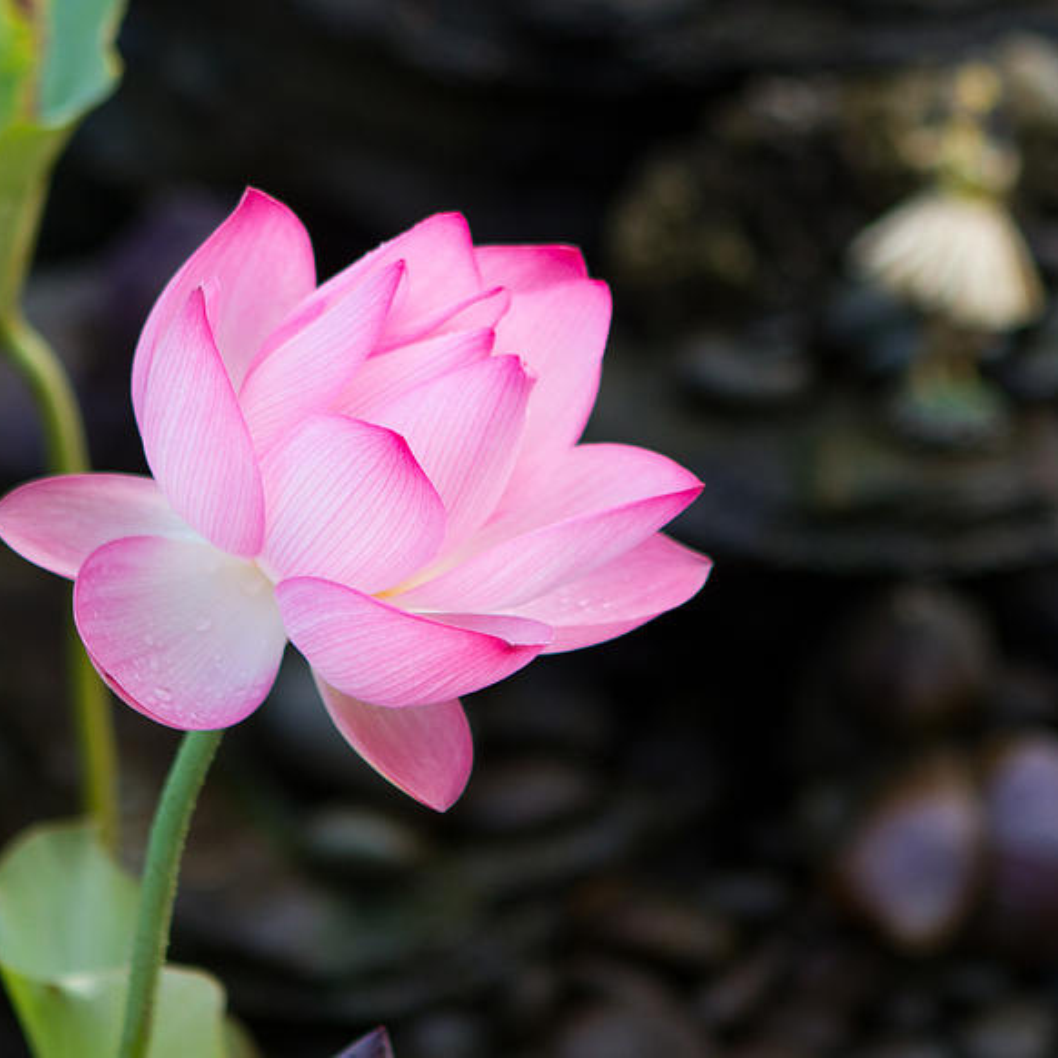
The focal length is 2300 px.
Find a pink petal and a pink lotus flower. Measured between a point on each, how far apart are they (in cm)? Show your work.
Pink petal: pixel (562, 526), depth ≈ 51.6 cm
Pink lotus flower: pixel (364, 491), depth ≈ 50.0 cm
Offset across the image ≈ 4.3 cm
Depth offset = 51.6 − 50.0 = 1.6 cm
Distance = √(offset across the image² + depth offset²) = √(4.3² + 1.6²) = 4.6 cm
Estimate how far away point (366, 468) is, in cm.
50.0
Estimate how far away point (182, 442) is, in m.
0.508
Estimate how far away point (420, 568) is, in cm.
52.9
